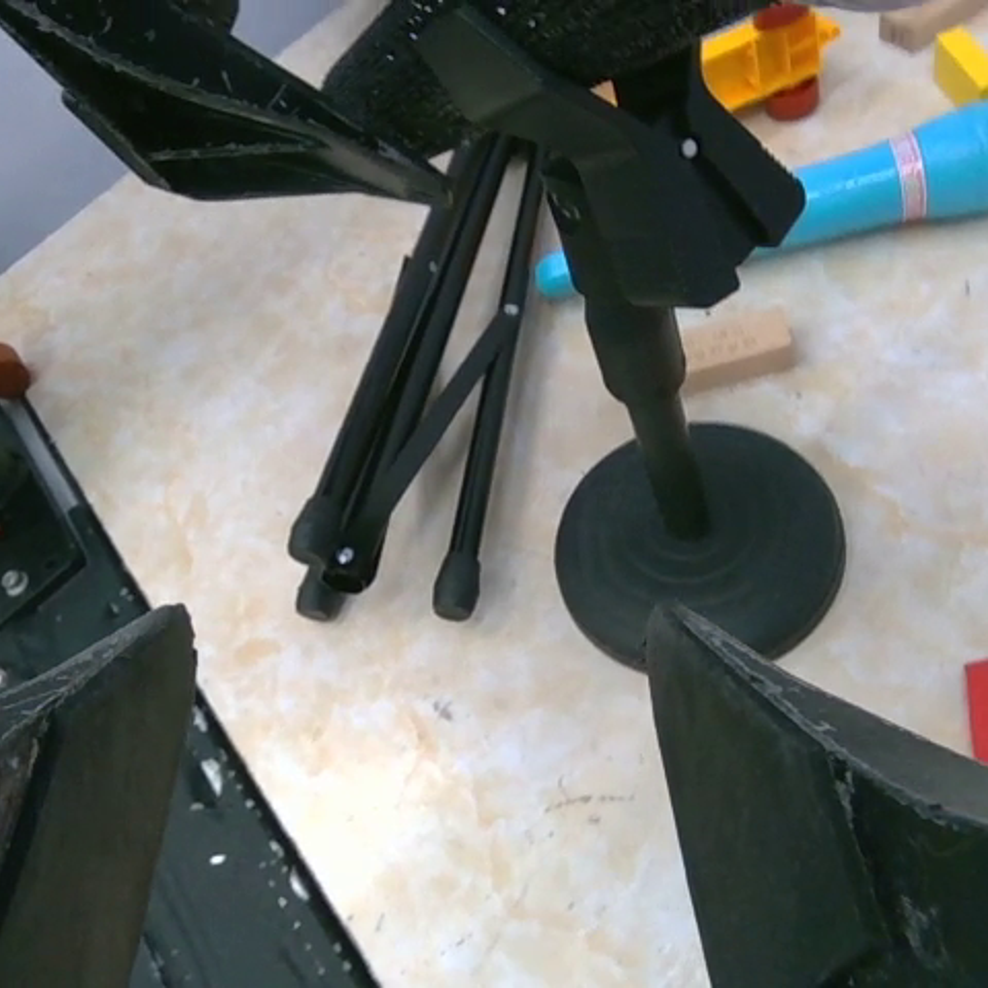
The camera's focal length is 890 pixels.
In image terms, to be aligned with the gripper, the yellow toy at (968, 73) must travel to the left.
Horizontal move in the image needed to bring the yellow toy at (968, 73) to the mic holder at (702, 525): left.
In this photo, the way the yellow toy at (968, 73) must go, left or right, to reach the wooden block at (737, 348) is left.
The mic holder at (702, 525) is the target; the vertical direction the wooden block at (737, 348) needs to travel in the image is down.
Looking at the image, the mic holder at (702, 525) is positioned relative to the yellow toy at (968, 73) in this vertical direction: down.
